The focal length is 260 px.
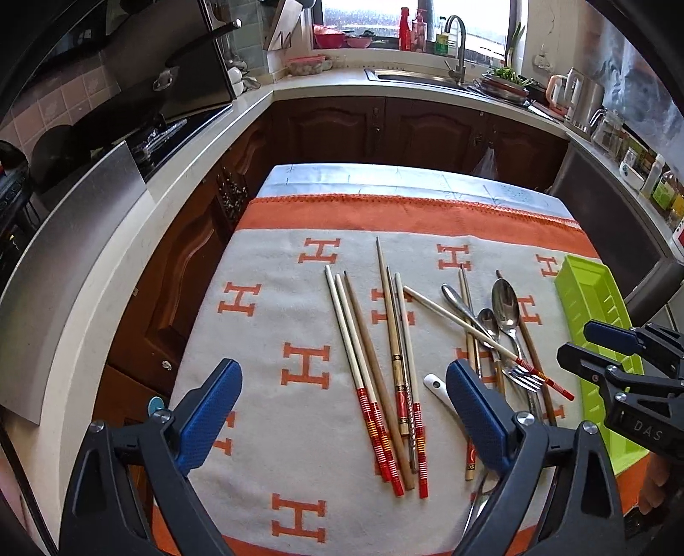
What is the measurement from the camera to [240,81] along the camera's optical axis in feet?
1.900

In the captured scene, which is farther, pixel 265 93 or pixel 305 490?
pixel 265 93

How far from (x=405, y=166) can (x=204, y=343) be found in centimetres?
84.2

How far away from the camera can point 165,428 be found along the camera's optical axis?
0.062 meters

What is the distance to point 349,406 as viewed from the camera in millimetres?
218

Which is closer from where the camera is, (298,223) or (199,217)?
(298,223)

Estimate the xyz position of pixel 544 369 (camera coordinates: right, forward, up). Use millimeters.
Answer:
(230, 222, -89)

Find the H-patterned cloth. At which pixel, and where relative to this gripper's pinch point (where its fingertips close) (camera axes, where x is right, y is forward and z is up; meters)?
(299, 300), offset (-0.045, 0.156, 0.024)

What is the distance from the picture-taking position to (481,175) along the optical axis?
78.8 cm

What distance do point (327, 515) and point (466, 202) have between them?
0.469 metres

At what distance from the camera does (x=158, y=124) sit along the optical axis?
0.420 m

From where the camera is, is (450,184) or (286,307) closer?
(286,307)

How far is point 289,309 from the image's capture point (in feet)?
0.915

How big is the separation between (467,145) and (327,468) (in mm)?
962

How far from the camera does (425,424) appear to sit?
0.205m

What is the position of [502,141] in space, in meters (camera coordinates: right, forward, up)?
(0.575, 0.690, 0.528)

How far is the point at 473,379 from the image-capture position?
0.092m

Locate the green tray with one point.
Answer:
[594,308]

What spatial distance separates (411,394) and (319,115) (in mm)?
810
